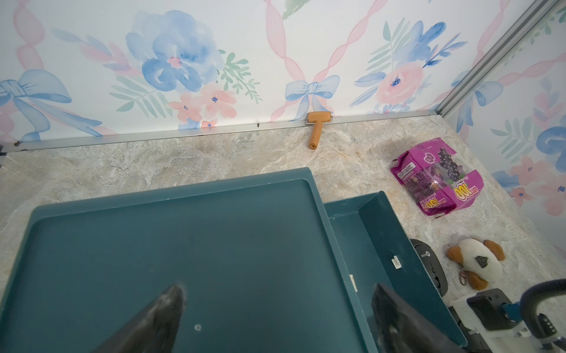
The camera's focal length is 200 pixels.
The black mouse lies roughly 0.388 meters from the fingertips.
